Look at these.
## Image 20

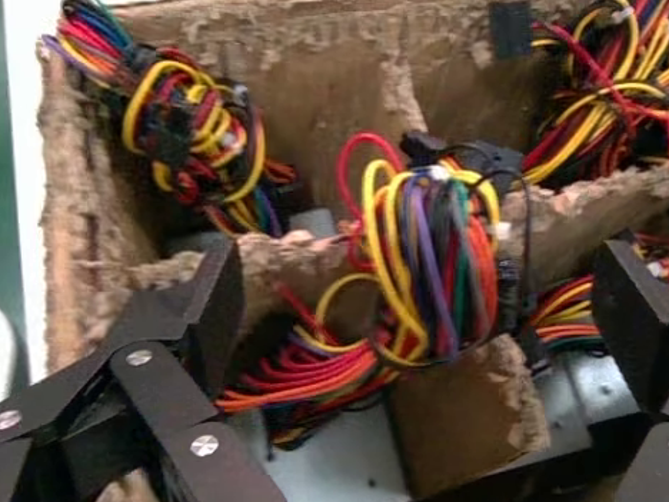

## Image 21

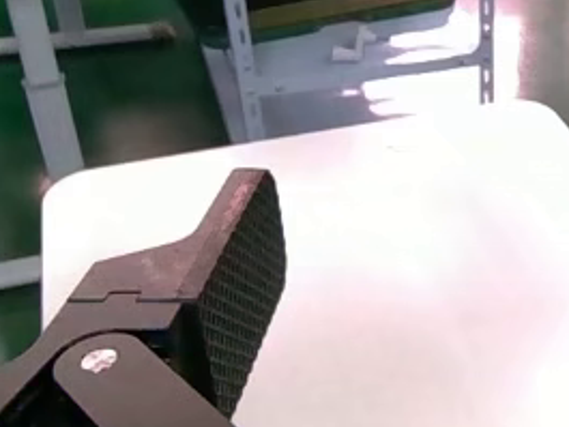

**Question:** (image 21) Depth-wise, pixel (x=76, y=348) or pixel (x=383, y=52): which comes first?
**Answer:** pixel (x=76, y=348)

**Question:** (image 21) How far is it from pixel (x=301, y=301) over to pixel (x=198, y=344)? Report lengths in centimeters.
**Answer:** around 70.4 cm

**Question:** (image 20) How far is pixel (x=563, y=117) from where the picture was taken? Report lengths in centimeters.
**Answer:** around 23.1 cm

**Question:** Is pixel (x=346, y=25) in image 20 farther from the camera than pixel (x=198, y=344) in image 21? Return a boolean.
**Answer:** true

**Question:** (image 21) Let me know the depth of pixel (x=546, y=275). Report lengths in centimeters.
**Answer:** around 78.4 cm

